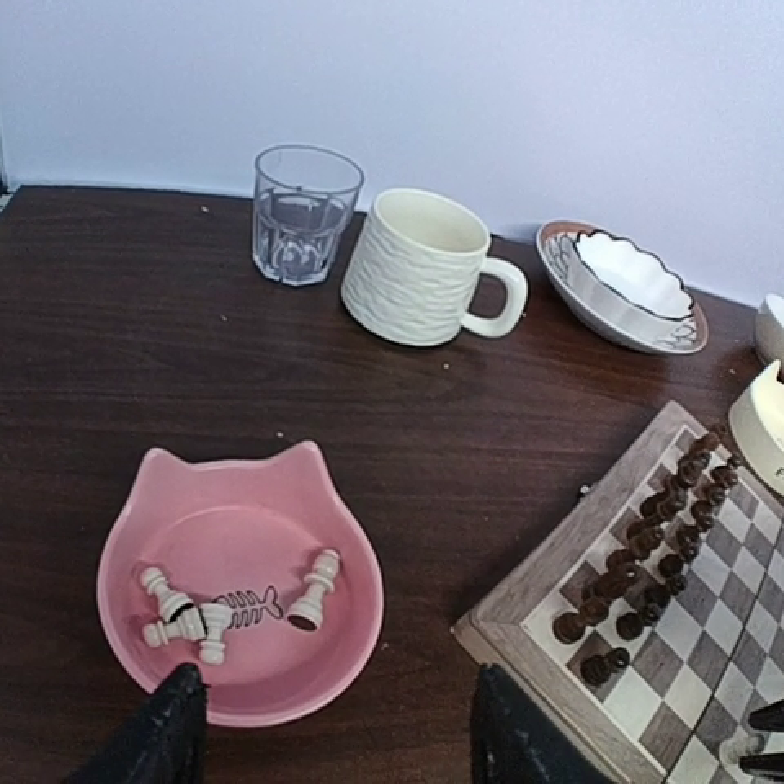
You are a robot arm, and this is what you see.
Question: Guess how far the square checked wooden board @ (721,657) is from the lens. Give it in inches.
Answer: 10.0 inches

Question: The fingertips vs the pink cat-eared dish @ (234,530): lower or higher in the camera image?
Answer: lower

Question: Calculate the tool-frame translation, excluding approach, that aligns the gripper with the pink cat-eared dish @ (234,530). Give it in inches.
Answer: left by 2.2 inches and down by 3.3 inches

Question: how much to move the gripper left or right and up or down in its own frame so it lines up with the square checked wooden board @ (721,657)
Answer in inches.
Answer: right by 9.1 inches and down by 6.1 inches

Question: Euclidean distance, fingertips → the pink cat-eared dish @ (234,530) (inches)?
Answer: 7.5 inches

